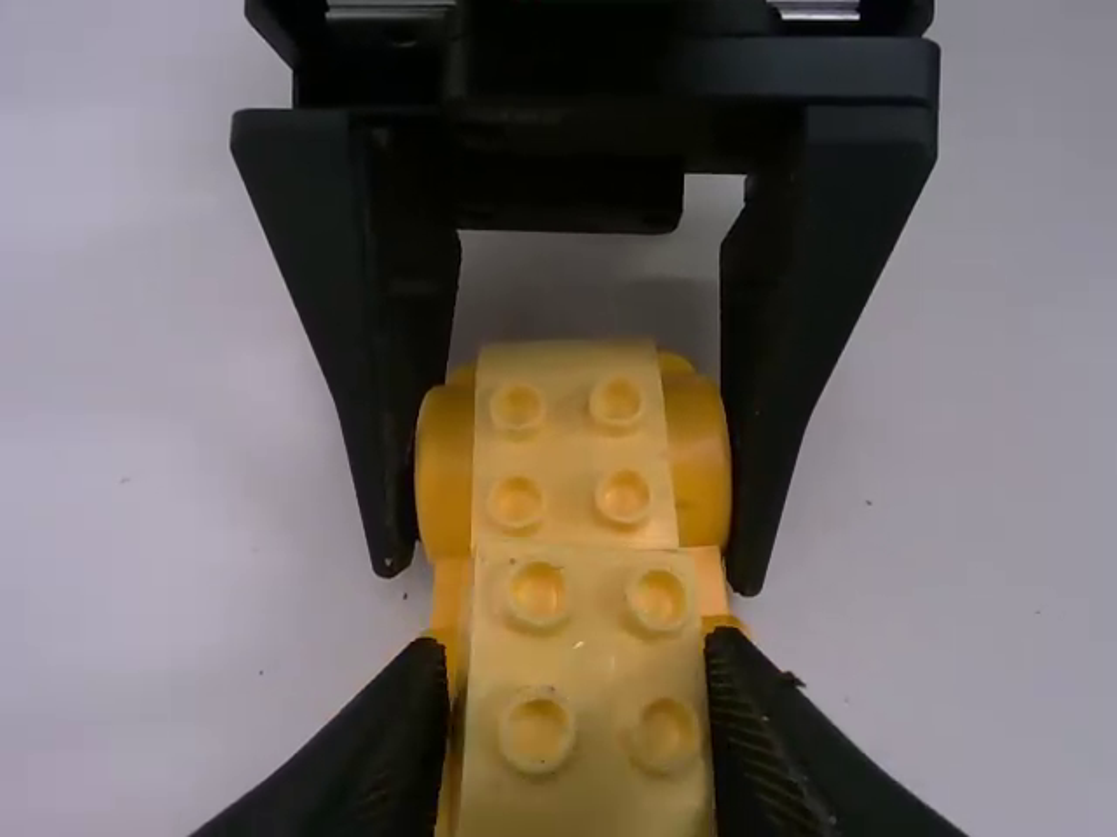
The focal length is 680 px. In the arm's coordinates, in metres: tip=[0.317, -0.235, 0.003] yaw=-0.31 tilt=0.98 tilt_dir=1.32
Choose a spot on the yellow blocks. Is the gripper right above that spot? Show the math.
Yellow blocks: at (597, 663)
Where the gripper would land: (577, 672)
Error right in the image ≈ 0.003 m
Error up in the image ≈ 0.001 m
Image right, in the arm's axes = (cos(yaw), sin(yaw)) = (cos(-0.31), sin(-0.31)) = (0.952, -0.305)
Image up, in the arm's axes = (-sin(yaw), cos(yaw)) = (0.305, 0.952)
Move = error right * image right + error up * image up = 0.003 * (0.952, -0.305) + 0.001 * (0.305, 0.952) = (0.003, 0.000) m
Goal = tip + move = (0.317, -0.235) + (0.003, 0.000) = (0.320, -0.235) m
Length of the move = sqrt(0.003^2 + 0.000^2) = 0.003 m
Lined up (within 0.02 m)? 0.003 < 0.02, so yes
